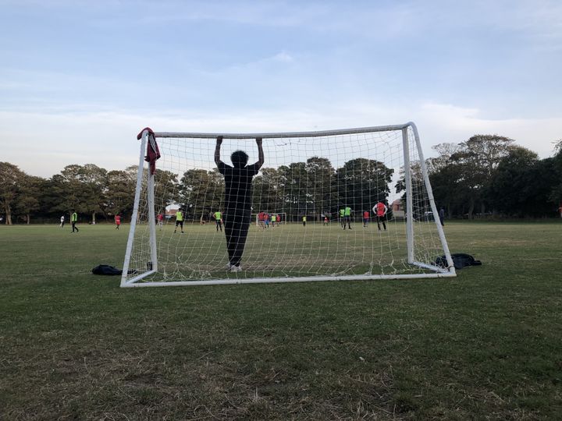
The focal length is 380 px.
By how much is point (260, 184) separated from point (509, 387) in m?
8.07

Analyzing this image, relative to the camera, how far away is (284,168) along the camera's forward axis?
9.73 meters

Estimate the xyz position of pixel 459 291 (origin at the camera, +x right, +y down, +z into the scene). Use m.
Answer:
(2.20, 0.99, 4.69)

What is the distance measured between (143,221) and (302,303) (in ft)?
13.1

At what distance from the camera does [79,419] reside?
1.94 metres

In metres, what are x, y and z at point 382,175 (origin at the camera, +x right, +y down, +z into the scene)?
(2.48, -0.86, 9.27)

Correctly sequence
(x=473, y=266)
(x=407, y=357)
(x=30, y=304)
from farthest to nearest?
(x=473, y=266), (x=30, y=304), (x=407, y=357)

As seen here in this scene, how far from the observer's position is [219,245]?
41.8 ft

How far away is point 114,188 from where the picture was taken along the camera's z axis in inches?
2635

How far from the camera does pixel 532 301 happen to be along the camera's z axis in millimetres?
4051

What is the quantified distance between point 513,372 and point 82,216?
74.1 meters

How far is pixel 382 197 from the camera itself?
10.3m

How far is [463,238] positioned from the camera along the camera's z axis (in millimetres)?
14891

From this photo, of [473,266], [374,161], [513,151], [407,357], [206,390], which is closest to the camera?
[206,390]

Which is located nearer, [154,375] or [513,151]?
[154,375]

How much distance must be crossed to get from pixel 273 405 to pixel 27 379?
1.58 m

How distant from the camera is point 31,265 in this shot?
301 inches

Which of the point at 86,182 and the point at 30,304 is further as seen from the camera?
the point at 86,182

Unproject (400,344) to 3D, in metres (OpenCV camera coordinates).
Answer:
(0.91, 1.03, 2.90)

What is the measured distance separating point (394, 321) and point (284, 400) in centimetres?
168

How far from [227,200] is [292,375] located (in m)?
4.75

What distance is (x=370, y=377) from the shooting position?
7.79 ft

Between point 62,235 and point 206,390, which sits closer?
point 206,390
